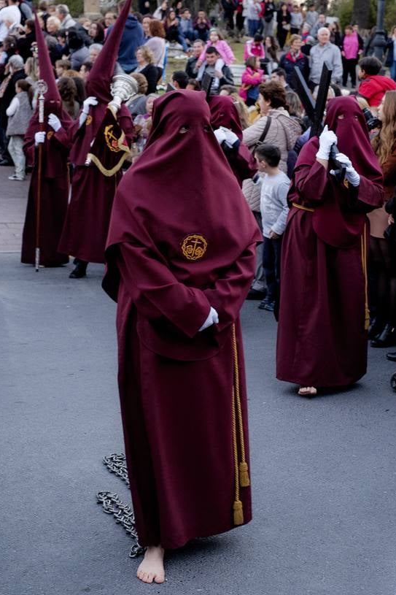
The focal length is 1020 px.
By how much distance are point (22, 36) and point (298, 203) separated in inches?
530

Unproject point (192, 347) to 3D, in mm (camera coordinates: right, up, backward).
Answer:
(-22, -217, -4411)

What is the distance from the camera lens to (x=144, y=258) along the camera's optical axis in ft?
14.0

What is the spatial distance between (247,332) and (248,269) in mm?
4459

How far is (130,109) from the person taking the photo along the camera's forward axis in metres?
12.7

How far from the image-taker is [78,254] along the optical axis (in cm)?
1089

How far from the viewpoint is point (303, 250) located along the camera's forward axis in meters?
7.23

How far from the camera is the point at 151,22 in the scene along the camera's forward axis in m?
17.5

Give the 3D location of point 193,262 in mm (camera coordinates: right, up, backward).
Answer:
(-19, 150, -4394)

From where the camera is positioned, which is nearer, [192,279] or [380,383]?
[192,279]

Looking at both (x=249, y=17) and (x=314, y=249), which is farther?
(x=249, y=17)

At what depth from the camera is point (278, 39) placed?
30.4m

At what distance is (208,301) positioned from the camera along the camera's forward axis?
14.2ft

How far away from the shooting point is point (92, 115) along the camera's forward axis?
35.2 feet

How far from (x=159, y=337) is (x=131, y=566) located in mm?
1082

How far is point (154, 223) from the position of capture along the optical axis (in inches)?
169

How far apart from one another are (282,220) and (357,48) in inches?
691

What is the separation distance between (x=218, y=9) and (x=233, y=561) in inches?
1311

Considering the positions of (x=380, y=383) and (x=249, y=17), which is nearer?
(x=380, y=383)

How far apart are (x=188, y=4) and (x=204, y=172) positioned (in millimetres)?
29880

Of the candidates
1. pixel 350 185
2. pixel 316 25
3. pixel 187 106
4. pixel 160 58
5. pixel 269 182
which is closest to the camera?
pixel 187 106

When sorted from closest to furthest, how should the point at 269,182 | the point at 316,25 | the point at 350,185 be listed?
the point at 350,185 < the point at 269,182 < the point at 316,25

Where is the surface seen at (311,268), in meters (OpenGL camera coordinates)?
(0.80, 0.21, -7.21)
